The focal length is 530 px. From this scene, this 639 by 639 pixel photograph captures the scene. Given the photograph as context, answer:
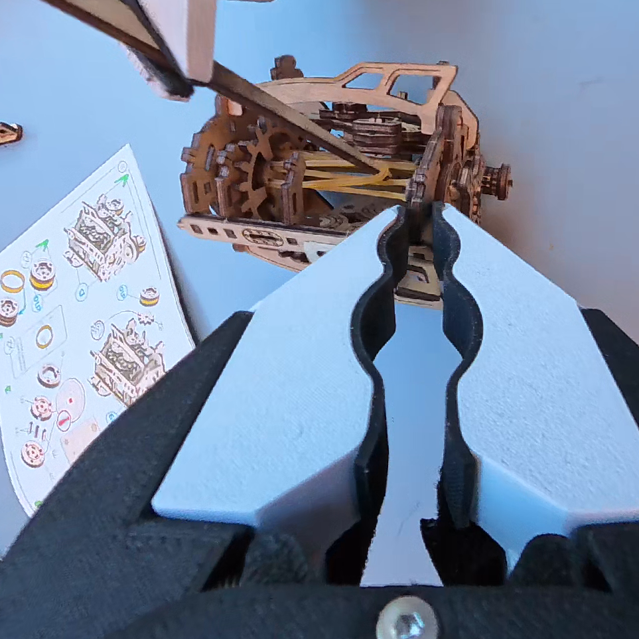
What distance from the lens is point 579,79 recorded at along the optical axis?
0.174 m

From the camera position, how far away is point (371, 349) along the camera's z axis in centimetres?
10.6

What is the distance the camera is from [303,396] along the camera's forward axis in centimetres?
8.3

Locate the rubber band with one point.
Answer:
(374,181)

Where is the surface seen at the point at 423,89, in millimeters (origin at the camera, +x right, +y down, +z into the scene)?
(44, -97, 208)

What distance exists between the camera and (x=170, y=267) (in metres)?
0.284

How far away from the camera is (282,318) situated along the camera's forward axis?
98 mm

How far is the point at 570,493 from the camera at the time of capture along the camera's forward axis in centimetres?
6.4

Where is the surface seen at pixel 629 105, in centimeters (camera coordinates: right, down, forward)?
(11.1, -7.7, 16.5)

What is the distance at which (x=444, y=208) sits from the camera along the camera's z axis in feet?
0.401

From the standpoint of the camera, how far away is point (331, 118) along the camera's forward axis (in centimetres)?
16.2
